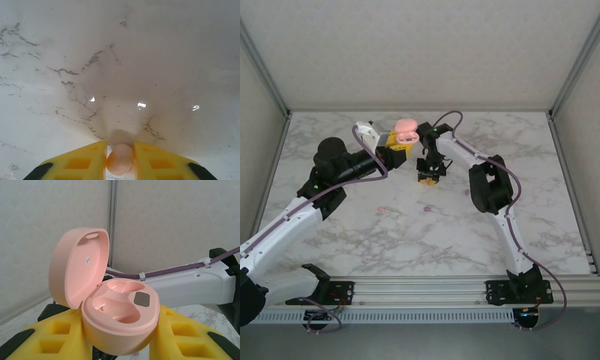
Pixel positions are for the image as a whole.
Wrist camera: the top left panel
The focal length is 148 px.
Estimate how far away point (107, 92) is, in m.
0.07
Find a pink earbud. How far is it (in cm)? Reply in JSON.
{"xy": [120, 158], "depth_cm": 8.5}
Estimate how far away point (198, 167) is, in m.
0.06
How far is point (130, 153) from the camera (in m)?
0.09
